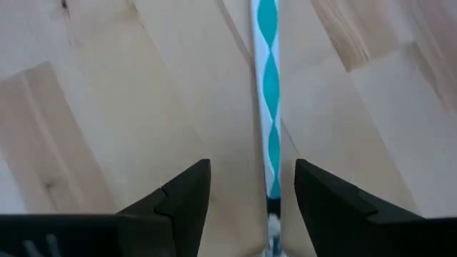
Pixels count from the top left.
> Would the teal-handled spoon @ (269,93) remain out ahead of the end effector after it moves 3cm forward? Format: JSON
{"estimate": false}
